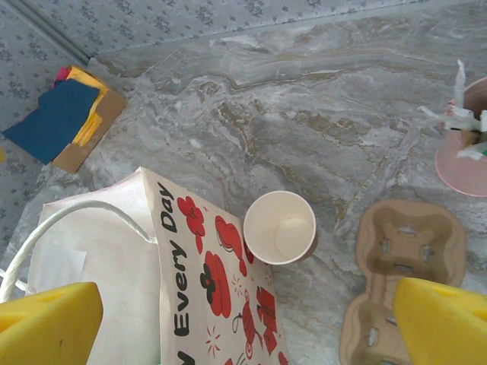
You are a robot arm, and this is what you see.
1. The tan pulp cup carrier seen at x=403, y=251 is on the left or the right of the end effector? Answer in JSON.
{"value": "right"}
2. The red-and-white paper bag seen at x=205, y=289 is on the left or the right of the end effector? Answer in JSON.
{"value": "left"}
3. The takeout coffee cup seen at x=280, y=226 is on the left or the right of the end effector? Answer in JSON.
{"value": "right"}
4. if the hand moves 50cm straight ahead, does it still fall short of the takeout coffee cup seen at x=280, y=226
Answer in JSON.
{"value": false}
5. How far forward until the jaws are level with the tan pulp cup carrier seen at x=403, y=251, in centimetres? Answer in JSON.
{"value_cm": 23}
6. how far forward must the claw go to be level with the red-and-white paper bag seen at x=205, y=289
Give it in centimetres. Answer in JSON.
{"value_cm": 10}
